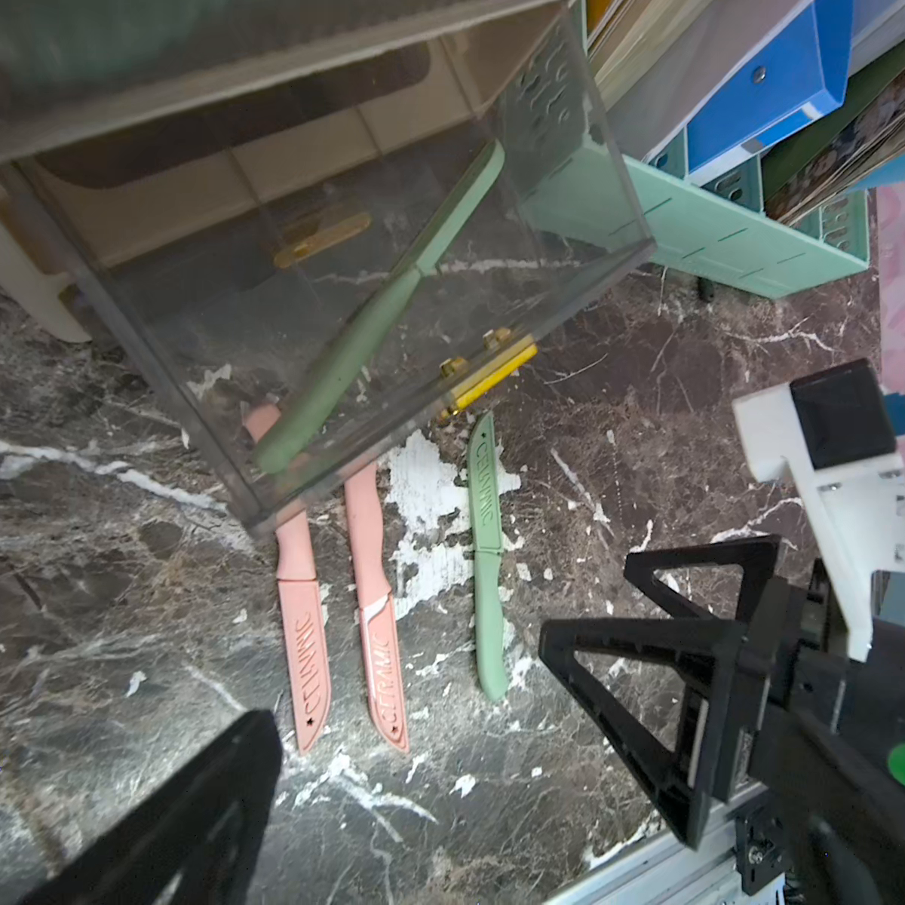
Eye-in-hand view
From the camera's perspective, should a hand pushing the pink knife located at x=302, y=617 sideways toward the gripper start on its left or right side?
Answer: left
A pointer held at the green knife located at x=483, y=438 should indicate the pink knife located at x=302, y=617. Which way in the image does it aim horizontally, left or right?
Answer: left
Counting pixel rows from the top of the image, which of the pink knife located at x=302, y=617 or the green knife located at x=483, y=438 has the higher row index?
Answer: the pink knife
